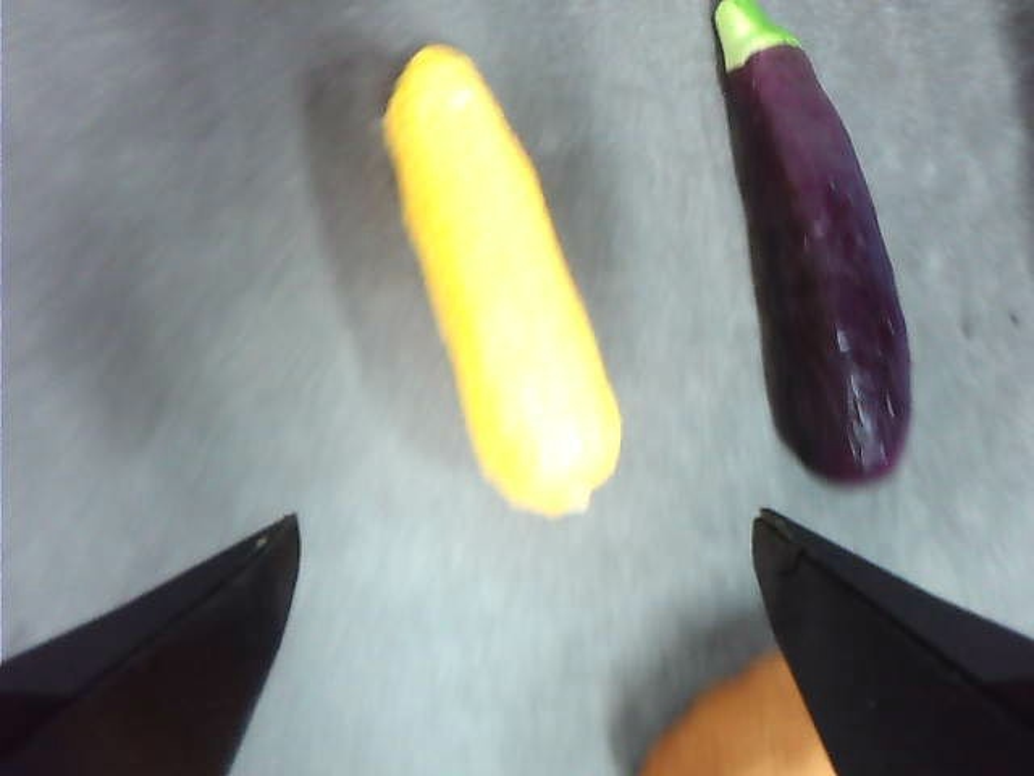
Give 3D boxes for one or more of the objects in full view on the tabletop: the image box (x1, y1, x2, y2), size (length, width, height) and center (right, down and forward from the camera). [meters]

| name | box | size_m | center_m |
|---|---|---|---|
| yellow zucchini | [385, 45, 620, 517] | [0.137, 0.041, 0.040] | [-0.007, -0.030, 0.219] |

